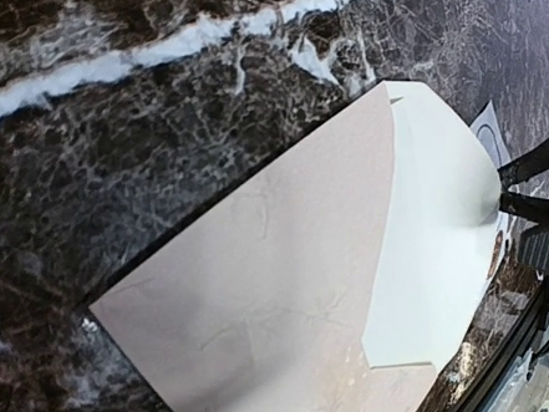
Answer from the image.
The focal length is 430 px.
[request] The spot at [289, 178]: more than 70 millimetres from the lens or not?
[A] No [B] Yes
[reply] B
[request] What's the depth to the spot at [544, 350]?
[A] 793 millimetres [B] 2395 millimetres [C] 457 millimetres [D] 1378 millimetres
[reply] C
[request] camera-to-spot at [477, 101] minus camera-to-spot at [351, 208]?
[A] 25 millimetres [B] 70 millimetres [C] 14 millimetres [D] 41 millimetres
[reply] B
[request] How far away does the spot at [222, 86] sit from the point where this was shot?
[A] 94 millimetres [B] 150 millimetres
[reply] A
